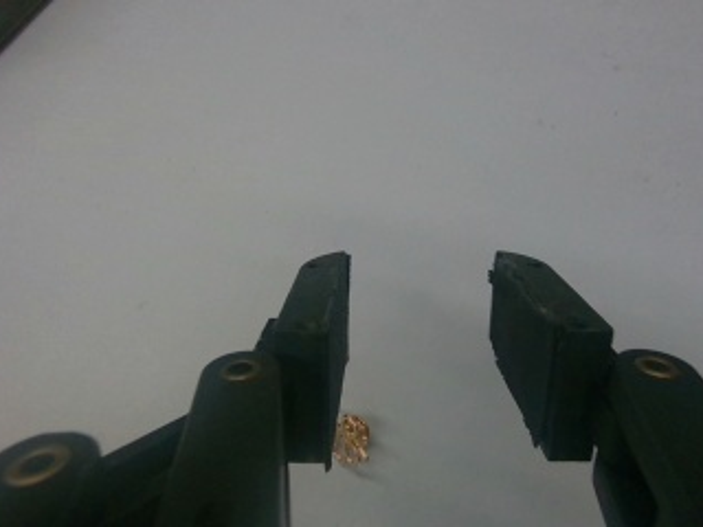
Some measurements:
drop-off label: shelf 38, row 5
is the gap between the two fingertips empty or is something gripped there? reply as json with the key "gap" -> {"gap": "empty"}
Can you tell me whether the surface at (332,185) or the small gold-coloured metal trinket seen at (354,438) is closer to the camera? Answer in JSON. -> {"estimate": "small gold-coloured metal trinket seen at (354,438)"}
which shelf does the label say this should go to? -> it should go to shelf 38.
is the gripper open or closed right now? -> it's open
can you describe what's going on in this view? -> two dark gripper fingers reach in from the bottom of the view over a plain, pale surface. a small shiny gold-coloured thing sits beside the left finger, partly hidden by it. there's also a bit of something dark in the top left corner.
